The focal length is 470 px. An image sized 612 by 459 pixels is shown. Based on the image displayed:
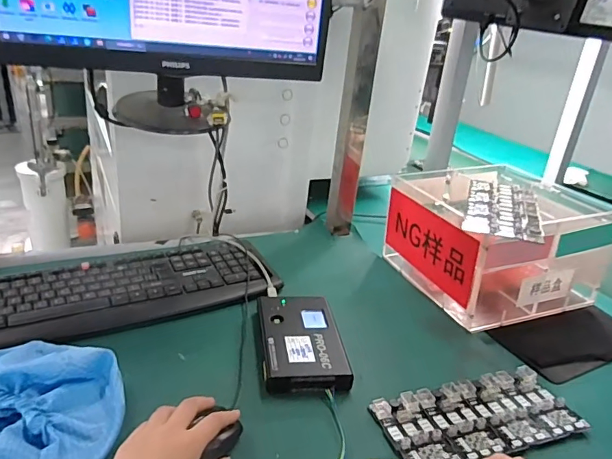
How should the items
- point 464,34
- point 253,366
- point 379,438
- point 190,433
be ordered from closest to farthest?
point 190,433 < point 379,438 < point 253,366 < point 464,34

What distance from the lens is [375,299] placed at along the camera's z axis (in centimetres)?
75.1

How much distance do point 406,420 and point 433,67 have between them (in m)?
0.958

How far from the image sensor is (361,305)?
729 millimetres

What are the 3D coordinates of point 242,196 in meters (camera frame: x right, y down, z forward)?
(-0.134, -0.069, 1.004)

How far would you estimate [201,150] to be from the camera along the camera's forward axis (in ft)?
3.068

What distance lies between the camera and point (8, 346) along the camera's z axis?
0.521m

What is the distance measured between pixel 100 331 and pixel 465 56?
2.927 ft

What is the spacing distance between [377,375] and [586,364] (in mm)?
309

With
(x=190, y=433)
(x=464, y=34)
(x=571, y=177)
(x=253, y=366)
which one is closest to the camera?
(x=190, y=433)

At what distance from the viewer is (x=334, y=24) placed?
2.968 ft

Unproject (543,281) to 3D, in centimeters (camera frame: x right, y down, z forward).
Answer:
(35.2, 7.8, 71.5)

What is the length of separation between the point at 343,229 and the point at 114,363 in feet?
1.741

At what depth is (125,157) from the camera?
0.877 meters

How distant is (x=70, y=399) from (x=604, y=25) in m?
0.892

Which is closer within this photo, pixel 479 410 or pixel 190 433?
pixel 190 433

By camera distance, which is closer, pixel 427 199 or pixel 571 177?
pixel 427 199

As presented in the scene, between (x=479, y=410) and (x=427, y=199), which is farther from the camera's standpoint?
(x=427, y=199)

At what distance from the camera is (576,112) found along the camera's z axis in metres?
1.263

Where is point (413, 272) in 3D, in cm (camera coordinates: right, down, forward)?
(18.4, 7.3, 81.6)

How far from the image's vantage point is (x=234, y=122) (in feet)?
3.075

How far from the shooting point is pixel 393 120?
1112 millimetres

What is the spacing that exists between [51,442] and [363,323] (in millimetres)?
413
